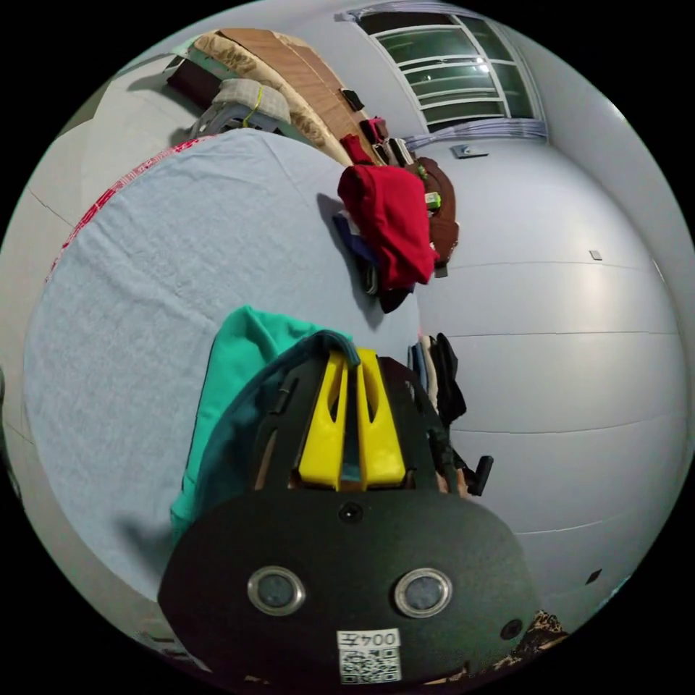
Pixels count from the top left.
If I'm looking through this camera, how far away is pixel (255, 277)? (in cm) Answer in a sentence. Relative to the camera, pixel (255, 277) sits at a depth of 27.2 cm.
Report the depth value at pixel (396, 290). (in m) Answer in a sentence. The estimated depth of pixel (396, 290) from the camera is 0.583 m.
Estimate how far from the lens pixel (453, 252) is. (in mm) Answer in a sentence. From the viewpoint of this photo, pixel (453, 252) is 1476 mm away.
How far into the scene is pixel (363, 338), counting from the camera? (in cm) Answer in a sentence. The camera sees pixel (363, 338) at a depth of 55.0 cm.
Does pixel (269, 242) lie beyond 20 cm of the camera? yes
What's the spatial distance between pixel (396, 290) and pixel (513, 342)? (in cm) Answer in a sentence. The distance from pixel (396, 290) to pixel (513, 342) is 103.6 cm.
